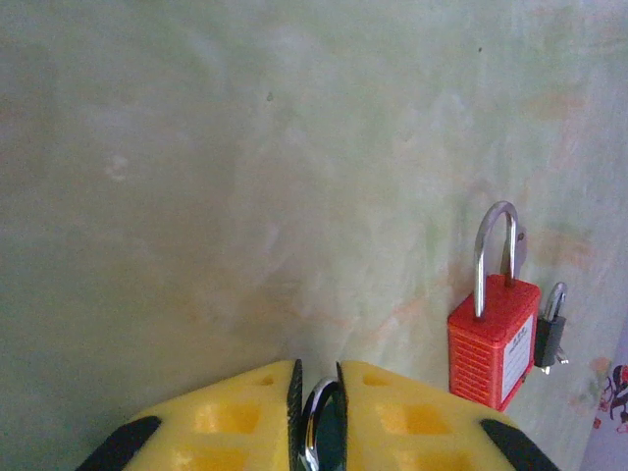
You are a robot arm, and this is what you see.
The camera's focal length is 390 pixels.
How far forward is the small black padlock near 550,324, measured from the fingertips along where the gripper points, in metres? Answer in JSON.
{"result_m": 0.10}
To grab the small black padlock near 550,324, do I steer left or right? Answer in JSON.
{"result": "right"}
